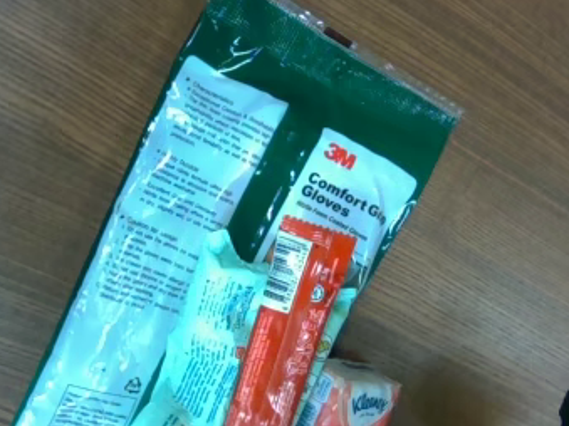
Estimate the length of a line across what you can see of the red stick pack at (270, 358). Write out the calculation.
Actual size ≈ 2.7 cm
Edge pixels: (247, 351), (307, 371)
Size in pixels = √((307 − 247)² + (371 − 351)²) = 63 px
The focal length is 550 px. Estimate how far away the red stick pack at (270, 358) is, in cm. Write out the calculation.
Distance = focal length × actual size ÷ size in pixels = 550 × 2.7 ÷ 63 = 23.6 cm
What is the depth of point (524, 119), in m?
0.31
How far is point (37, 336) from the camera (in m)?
0.26
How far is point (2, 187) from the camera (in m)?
0.24
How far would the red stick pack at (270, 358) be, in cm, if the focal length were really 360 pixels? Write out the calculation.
Distance = focal length × actual size ÷ size in pixels = 360 × 2.7 ÷ 63 = 15.4 cm
